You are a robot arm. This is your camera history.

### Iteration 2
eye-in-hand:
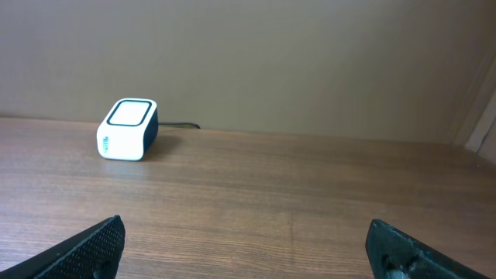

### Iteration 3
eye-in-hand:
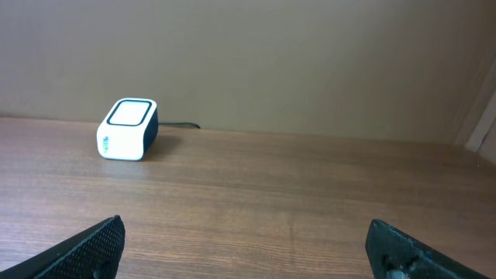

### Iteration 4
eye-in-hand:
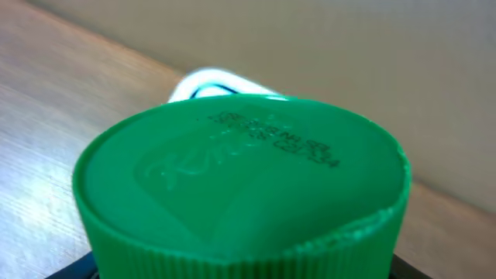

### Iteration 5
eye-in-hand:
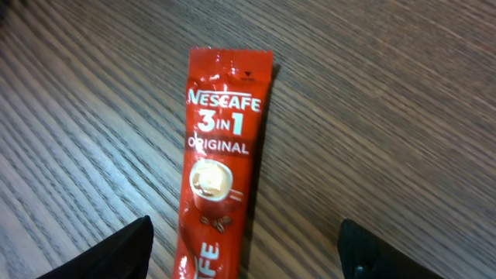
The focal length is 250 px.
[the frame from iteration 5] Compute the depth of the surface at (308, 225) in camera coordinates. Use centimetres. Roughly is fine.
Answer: about 10cm
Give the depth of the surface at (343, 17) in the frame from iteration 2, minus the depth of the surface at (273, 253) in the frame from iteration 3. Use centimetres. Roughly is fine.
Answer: 22cm
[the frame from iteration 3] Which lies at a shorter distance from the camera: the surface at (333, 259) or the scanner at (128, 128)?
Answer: the surface at (333, 259)
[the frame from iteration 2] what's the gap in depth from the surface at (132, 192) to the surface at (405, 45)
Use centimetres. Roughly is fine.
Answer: about 15cm
